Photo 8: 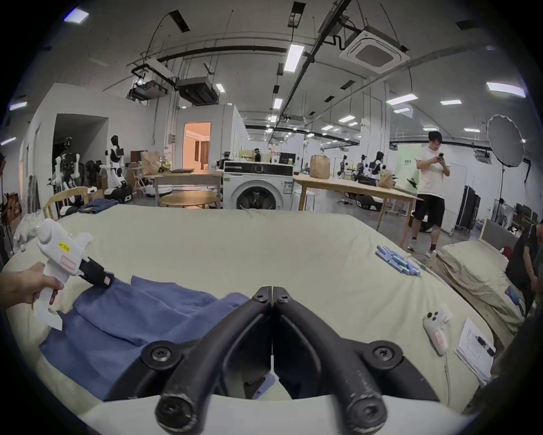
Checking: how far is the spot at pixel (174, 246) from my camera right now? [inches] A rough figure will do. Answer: About 19 inches from the camera.
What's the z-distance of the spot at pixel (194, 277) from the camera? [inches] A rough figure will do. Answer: It's about 14 inches away.
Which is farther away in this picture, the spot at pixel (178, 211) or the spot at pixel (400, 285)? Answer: The spot at pixel (178, 211) is the farther one.
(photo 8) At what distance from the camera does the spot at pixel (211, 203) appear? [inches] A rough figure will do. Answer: About 62 inches.
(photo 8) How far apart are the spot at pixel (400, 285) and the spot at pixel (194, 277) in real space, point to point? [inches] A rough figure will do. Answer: 23 inches or so.
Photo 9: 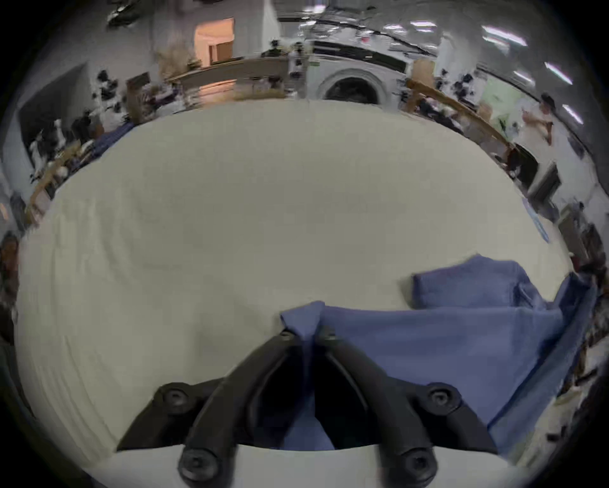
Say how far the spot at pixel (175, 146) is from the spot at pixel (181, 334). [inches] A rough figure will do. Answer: Around 14 inches.
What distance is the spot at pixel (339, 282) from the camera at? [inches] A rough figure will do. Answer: Approximately 5 inches.
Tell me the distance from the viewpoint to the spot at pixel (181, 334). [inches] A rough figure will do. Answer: About 4 inches.
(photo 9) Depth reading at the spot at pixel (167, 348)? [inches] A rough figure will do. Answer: It's roughly 4 inches from the lens.
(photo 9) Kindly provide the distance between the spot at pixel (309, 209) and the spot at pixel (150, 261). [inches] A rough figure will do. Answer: Looks like 6 inches.
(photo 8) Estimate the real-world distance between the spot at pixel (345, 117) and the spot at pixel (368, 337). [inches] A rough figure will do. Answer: They're about 316 inches apart.
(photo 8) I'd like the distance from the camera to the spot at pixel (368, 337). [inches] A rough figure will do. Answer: Depth: 8 inches.
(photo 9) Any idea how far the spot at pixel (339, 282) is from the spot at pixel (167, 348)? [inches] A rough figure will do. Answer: Straight line: 5 inches.
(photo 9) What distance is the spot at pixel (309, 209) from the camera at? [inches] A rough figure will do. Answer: 7 inches or so.
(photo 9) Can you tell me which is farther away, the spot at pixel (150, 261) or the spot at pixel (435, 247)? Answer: I think the spot at pixel (435, 247).
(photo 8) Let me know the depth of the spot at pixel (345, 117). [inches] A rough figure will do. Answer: It's 231 inches away.
